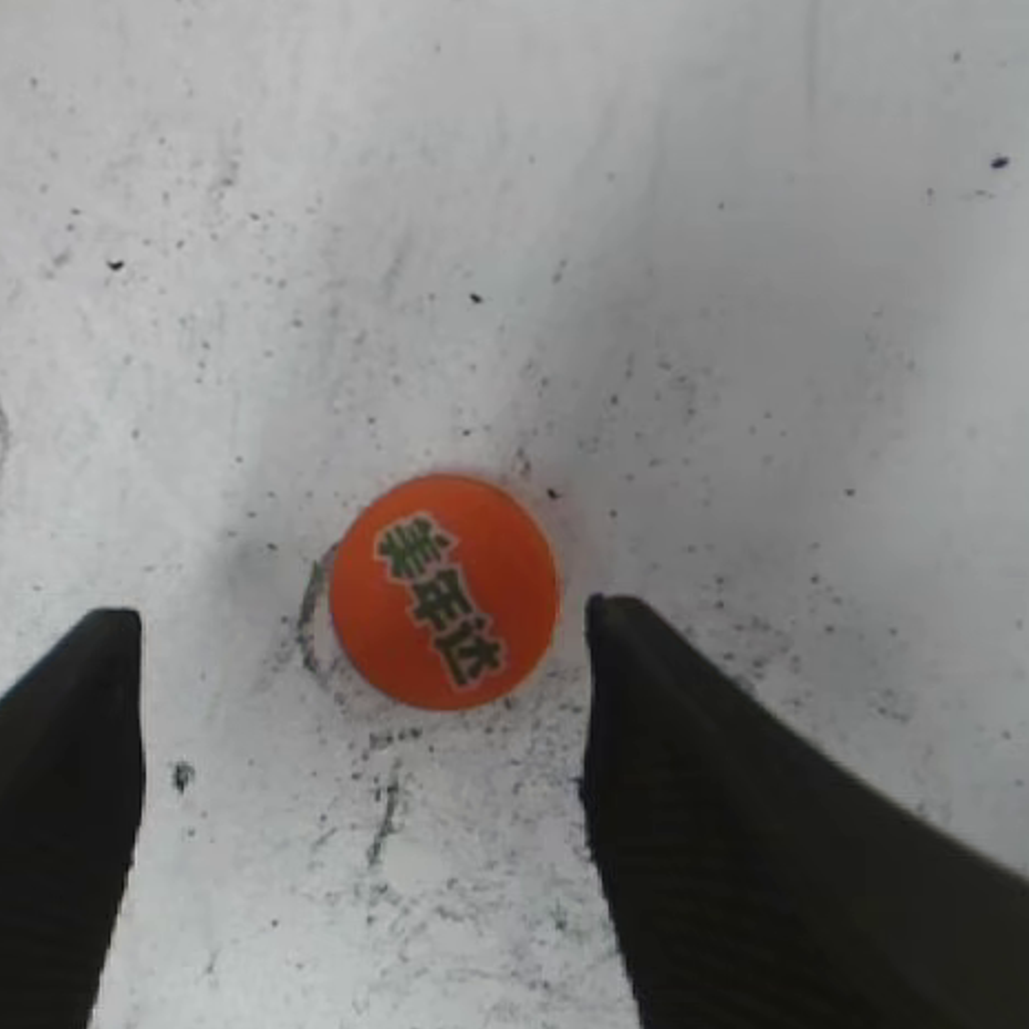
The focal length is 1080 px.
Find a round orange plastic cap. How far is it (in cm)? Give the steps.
Position in the image: (445, 596)
Edge pixels: (444, 476), (444, 709)
Span in pixels = 709 - 476 = 233 px
Physical span ≈ 2.9 cm
Distance = focal length * physical span / span in pixels = 1080 * 2.9 / 233 = 13.4 cm
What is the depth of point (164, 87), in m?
0.15
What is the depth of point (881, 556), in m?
0.14
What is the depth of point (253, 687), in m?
0.15
